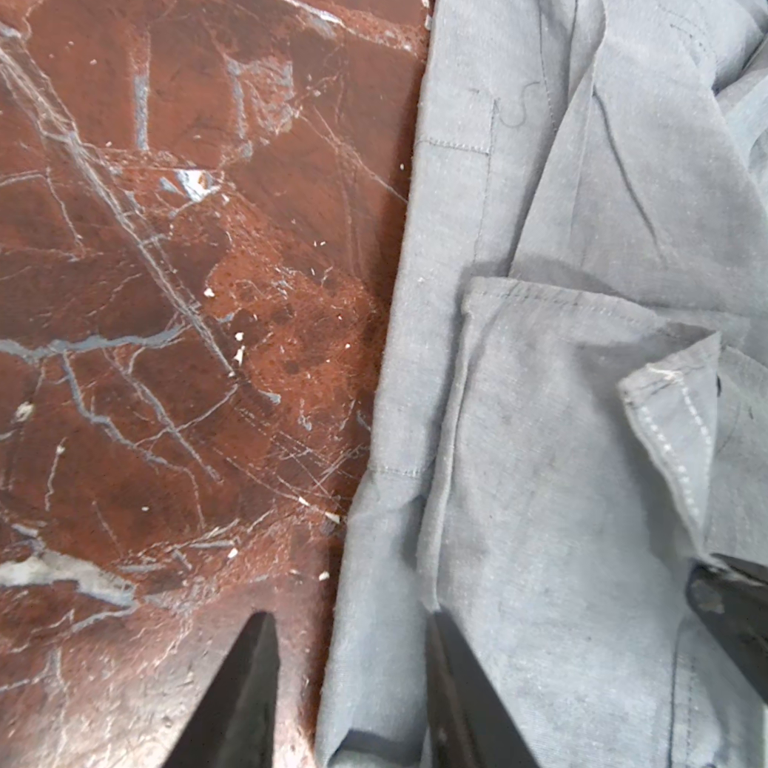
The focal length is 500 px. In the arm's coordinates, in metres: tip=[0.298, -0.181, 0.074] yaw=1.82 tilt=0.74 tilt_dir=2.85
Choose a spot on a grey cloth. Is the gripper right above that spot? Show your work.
Grey cloth: pixel (604, 15)
Where the gripper would land: (257, 569)
Error right in the image ≈ 0.144 m
Error up in the image ≈ 0.211 m
Image right, in the arm's axes = (cos(yaw), sin(yaw)) = (cos(1.82), sin(1.82)) = (-0.247, 0.969)
Image up, in the arm's axes = (-sin(yaw), cos(yaw)) = (-0.969, -0.247)
Move = error right · image right + error up · image up = 0.144 · (-0.247, 0.969) + 0.211 · (-0.969, -0.247) = (-0.240, 0.087) m
Target = tip + move = (0.298, -0.181) + (-0.240, 0.087) = (0.058, -0.094) m
Distance to move = √((-0.240)² + 0.087²) = 0.255 m
Lined up (within 0.02 m)? 0.255 ≥ 0.02, so no
